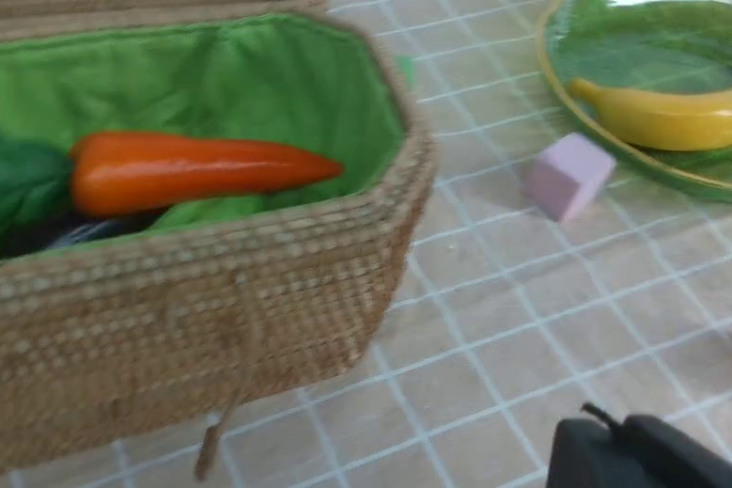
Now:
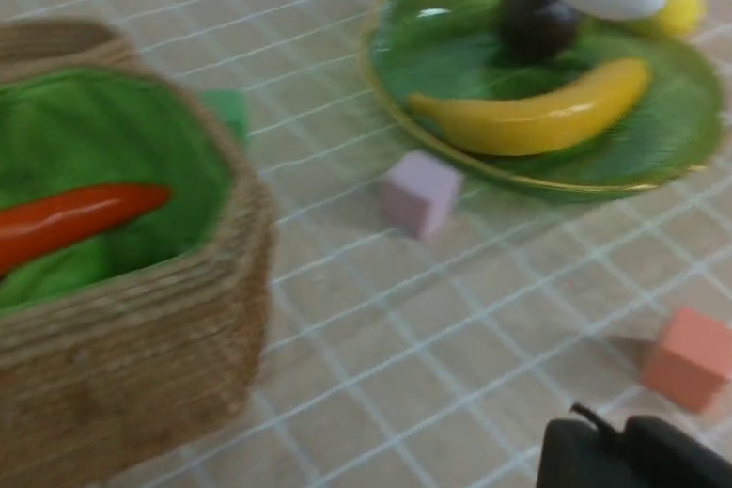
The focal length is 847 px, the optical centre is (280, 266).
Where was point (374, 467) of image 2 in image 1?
[475, 428]
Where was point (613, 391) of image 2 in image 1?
[727, 385]
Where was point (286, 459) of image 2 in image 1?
[390, 411]
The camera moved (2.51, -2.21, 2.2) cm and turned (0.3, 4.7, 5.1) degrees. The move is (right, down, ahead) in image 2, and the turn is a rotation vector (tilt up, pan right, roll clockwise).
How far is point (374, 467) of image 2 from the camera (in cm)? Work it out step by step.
Same point in image 1: (475, 428)
Lens distortion: small
With the camera's turn undone = (475, 428) rotated by (-0.3, -4.7, -5.1) degrees = (417, 415)
Disparity in y = 415 − 467 = -52 px
Pixels from centre = 415 − 266 = 149 px
Depth = (focal length × move down − pixels from centre × move ahead) / disparity = (847 × (-2.21) − 149 × 2.2) / (-52) = (-1871.87 − 327.8) / (-52) = -2199.67 / (-52) = 42.3 cm
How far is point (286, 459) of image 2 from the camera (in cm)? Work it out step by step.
Same point in image 1: (390, 411)
Lens distortion: small
With the camera's turn undone = (390, 411) rotated by (-0.3, -4.7, -5.1) degrees = (333, 407)
Disparity in y = 407 − 459 = -52 px
Pixels from centre = 407 − 266 = 141 px
Depth = (focal length × move down − pixels from centre × move ahead) / disparity = (847 × (-2.21) − 141 × 2.2) / (-52) = (-1871.87 − 310.2) / (-52) = -2182.07 / (-52) = 42.0 cm
